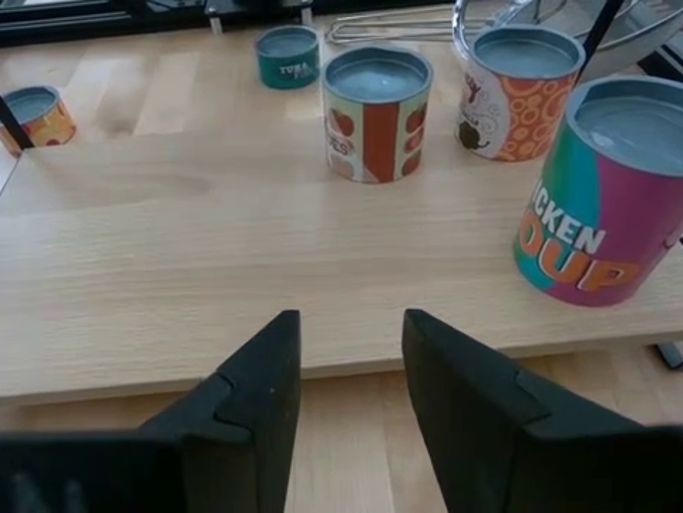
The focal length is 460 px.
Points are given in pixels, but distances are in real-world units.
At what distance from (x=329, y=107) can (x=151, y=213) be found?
0.417 ft

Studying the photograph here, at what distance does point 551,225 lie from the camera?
0.215 m

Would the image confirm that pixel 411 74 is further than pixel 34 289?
Yes

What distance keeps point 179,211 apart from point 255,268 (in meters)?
0.070

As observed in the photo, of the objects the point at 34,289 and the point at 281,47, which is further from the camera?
the point at 281,47

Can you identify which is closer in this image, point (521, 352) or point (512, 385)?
point (512, 385)

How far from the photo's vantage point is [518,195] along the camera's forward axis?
28.5cm

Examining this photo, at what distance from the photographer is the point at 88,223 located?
278 millimetres

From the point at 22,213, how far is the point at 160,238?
0.101 m

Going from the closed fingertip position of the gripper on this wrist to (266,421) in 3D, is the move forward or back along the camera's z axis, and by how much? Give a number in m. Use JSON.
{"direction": "back", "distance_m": 0.049}

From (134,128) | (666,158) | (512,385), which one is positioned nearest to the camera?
(512,385)

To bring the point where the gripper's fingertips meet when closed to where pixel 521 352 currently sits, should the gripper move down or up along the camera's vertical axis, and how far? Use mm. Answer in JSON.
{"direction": "down", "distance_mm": 27}

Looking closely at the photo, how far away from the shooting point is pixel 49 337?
226 mm

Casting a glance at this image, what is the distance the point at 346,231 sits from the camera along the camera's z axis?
0.270 metres

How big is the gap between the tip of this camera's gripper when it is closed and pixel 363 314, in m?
0.125

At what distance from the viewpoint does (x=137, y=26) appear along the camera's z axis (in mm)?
542

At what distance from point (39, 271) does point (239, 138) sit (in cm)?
15.6

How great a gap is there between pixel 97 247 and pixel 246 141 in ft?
0.408

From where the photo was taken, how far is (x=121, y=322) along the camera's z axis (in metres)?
0.232

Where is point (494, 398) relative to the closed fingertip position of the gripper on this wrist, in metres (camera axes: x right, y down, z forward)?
(0.018, 0.001, -0.042)

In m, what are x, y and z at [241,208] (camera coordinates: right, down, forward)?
(-0.062, -0.030, 0.284)

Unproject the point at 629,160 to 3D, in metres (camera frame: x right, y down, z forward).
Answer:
(0.108, -0.036, 0.179)

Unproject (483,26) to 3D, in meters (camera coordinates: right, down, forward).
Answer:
(0.126, -0.205, 0.419)

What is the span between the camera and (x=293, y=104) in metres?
0.435

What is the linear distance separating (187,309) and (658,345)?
0.844 feet

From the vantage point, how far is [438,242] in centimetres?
26.3

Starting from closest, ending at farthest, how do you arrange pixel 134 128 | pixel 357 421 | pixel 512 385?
pixel 512 385 → pixel 357 421 → pixel 134 128
